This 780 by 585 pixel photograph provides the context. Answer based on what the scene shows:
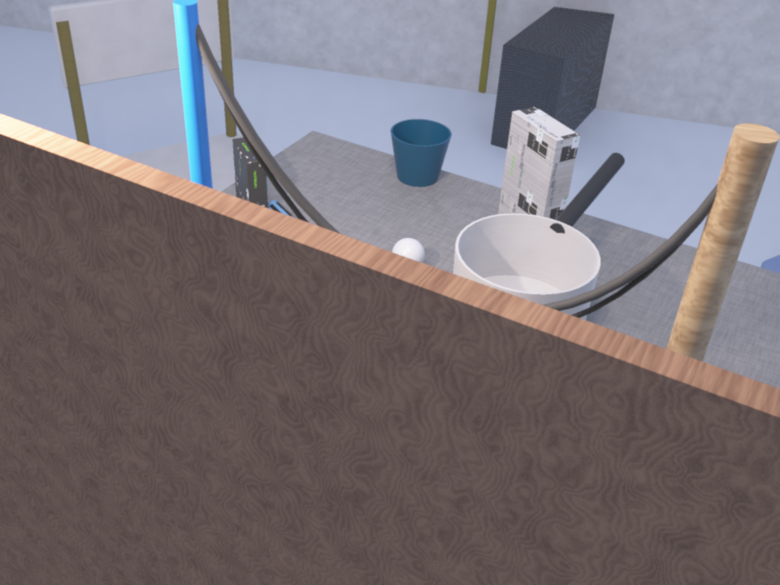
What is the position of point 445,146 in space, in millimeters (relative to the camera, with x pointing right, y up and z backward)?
(83, 216, -1297)

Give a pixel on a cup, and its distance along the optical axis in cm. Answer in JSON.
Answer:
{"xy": [419, 158], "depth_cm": 129.1}

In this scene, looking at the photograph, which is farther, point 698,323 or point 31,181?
point 698,323

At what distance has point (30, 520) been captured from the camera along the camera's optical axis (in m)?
0.87

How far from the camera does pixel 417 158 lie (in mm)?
1290

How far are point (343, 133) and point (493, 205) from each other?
2166 millimetres

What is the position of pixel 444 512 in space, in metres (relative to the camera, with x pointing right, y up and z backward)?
(0.034, -0.136, -0.541)

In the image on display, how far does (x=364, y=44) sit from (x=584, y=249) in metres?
2.90

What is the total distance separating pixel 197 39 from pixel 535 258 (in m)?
0.61

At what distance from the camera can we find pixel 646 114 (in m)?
3.65

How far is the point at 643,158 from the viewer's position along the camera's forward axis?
10.927 feet

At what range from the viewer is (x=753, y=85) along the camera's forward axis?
136.95 inches

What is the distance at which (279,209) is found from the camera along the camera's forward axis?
122.0 cm

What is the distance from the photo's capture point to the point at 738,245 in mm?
613

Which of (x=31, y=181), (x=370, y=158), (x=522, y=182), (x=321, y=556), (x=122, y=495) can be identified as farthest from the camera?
(x=370, y=158)

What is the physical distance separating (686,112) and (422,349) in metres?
3.44

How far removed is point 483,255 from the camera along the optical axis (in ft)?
3.66

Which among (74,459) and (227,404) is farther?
(74,459)
